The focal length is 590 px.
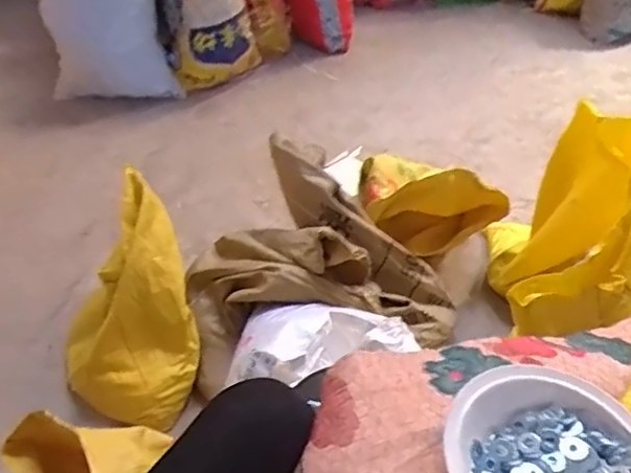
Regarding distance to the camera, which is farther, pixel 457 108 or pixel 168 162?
pixel 457 108

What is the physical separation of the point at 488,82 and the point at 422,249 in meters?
0.968

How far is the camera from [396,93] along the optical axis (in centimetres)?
184.6

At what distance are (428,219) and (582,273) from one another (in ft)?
1.331

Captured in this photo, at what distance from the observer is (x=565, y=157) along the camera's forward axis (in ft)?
3.780

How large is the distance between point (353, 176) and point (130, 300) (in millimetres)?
818

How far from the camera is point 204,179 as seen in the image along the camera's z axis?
1.381m

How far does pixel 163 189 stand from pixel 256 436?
2.908ft

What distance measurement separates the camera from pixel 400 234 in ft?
4.133

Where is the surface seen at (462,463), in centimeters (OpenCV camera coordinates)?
(11.4, 17.7, 45.7)

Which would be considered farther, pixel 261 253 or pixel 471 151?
pixel 471 151

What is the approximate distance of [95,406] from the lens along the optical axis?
95.0 cm

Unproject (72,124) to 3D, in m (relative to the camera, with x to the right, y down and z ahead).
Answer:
(-0.532, -0.246, 1.282)

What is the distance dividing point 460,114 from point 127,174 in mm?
1196

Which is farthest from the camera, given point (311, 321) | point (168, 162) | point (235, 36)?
point (235, 36)

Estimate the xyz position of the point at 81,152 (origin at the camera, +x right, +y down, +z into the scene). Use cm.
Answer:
(-52.0, -18.7, 129.9)

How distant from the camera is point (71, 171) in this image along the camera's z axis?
1284mm

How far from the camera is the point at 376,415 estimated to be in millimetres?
513

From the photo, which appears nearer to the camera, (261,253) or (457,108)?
(261,253)

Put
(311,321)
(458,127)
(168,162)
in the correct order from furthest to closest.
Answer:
(458,127), (168,162), (311,321)

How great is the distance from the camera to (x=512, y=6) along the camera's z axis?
2.367 m

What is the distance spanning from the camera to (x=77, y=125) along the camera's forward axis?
128.9 centimetres

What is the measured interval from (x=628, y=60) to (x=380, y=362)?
2047mm
